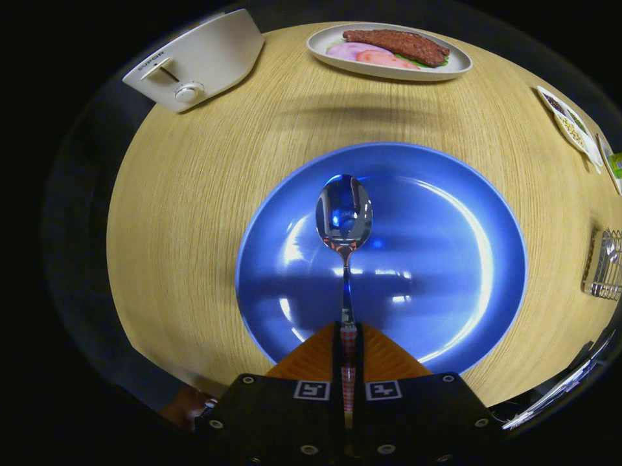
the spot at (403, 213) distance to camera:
138 millimetres.
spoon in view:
1.
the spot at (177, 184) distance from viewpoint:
204 millimetres.
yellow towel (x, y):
No yellow towel in view.
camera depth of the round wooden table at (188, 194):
197 millimetres.
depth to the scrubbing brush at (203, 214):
No scrubbing brush visible.
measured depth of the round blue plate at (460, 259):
126 millimetres.
